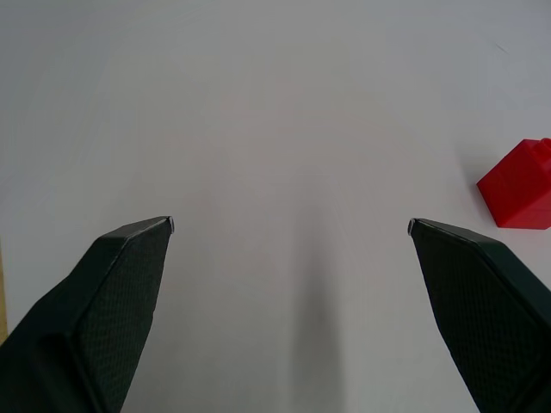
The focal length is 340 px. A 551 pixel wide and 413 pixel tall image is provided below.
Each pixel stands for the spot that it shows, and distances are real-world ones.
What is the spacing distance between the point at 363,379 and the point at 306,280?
0.042 metres

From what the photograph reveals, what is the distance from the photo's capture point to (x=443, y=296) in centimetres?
8.1

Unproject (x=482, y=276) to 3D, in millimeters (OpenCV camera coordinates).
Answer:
(42, 14, 67)

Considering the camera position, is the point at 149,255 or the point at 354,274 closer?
the point at 149,255

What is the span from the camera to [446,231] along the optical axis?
0.081 meters

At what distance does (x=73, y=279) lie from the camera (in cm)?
6.1

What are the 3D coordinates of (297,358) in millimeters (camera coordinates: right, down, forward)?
(9, 56, 122)

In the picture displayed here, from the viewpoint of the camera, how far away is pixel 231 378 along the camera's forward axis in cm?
11.2

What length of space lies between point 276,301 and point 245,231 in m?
0.033

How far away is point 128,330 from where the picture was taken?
70 millimetres

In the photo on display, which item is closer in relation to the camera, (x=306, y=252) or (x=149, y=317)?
(x=149, y=317)

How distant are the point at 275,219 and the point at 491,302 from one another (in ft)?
0.328

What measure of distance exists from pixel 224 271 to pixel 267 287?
18 millimetres

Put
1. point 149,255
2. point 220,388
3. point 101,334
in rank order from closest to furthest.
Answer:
point 101,334
point 149,255
point 220,388

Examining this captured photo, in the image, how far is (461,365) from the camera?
0.074 meters

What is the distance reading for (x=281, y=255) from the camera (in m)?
0.145

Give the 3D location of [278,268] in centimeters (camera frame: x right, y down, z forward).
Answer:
(0.3, 2.7, 14.2)

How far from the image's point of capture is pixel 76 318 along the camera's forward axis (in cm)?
5.4

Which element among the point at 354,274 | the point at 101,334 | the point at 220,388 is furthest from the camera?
the point at 354,274

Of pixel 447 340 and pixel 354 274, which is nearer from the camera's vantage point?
pixel 447 340

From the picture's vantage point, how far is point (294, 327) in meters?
0.129

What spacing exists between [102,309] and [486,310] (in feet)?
0.237

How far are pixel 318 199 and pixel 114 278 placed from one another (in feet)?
0.379
